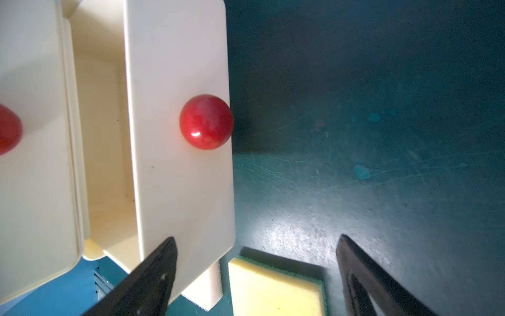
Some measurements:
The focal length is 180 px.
Prompt: Looking at this photo, what's the depth of the yellow sponge (centimeters)? Roughly is fine.
Response: About 20 cm.

Prompt: How far to the side of the end effector does the yellow sponge lie (centimeters)? Roughly is fine.
Response: 2 cm right to line up with the yellow sponge.

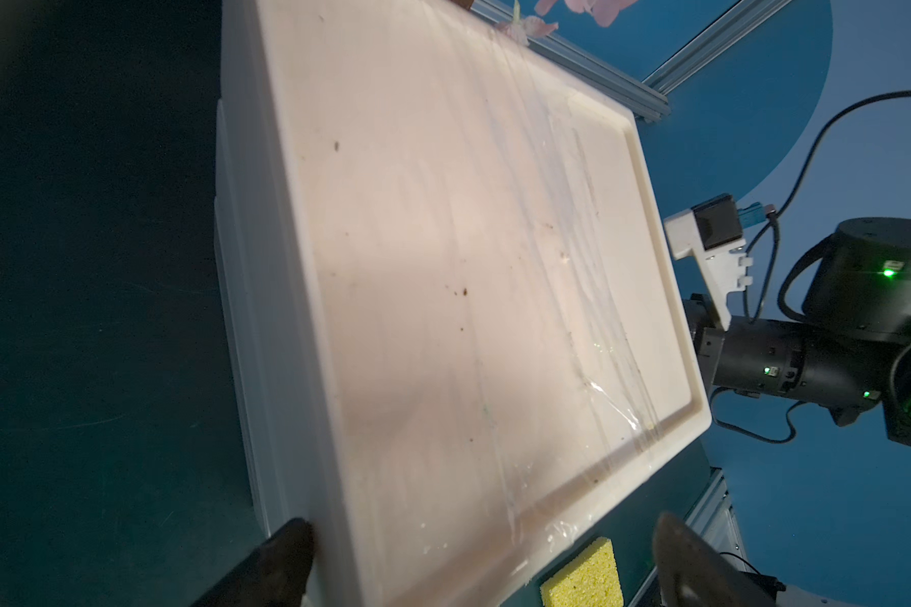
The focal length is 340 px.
Prompt: Looking at this photo, what's the depth of the yellow sponge (centimeters)? Roughly is fine.
Response: About 39 cm.

Prompt: How far to the side of the end effector does the yellow sponge lie (centimeters)? Roughly is fine.
Response: 12 cm right to line up with the yellow sponge.

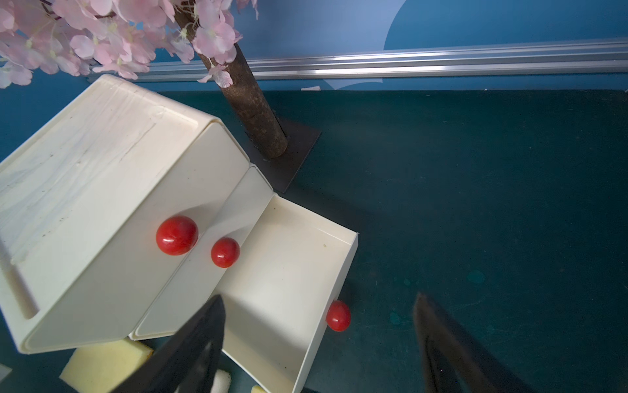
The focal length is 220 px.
Prompt: Looking at this photo, what's the depth of the yellow sponge at x=101, y=364 (centimeters)? Roughly is fine.
Response: About 32 cm.

Prompt: How far to the side of the end effector does the yellow sponge at x=101, y=364 lie (centimeters)? Roughly is fine.
Response: 31 cm left to line up with the yellow sponge at x=101, y=364.

